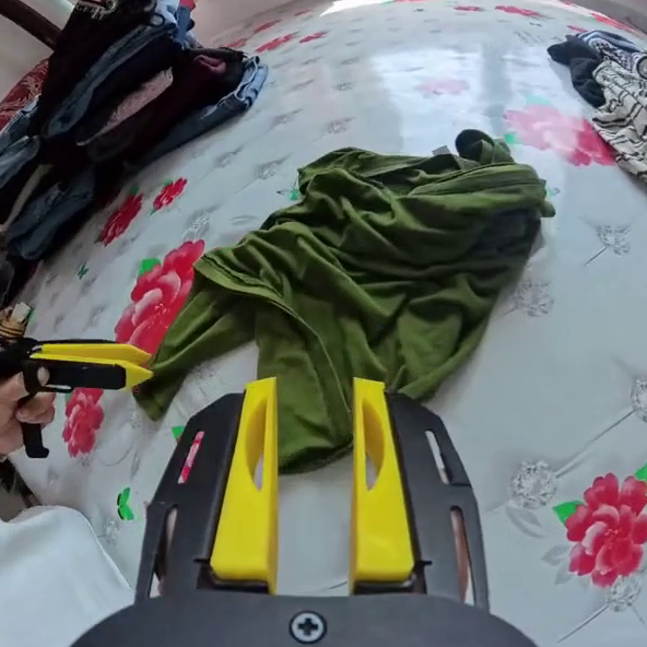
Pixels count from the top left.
The camera is separated from the spot at x=106, y=321 by 0.359m.
Between the spot at x=524, y=345 and the vest at x=385, y=261, the one that comes first in depth is the spot at x=524, y=345.
From the vest at x=385, y=261 to the spot at x=502, y=373 it is 0.109m.
The spot at x=404, y=254 lies at roughly 0.212m from the camera.
